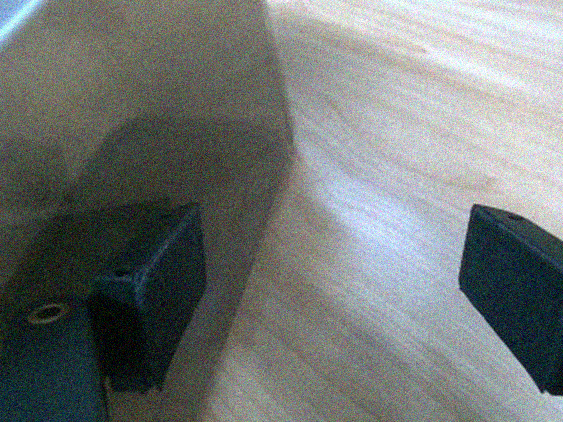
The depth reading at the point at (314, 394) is 13 centimetres.
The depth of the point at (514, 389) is 12 centimetres.
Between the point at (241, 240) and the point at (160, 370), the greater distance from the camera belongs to the point at (241, 240).
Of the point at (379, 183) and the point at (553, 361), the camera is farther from the point at (379, 183).
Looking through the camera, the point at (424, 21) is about 22 centimetres away.
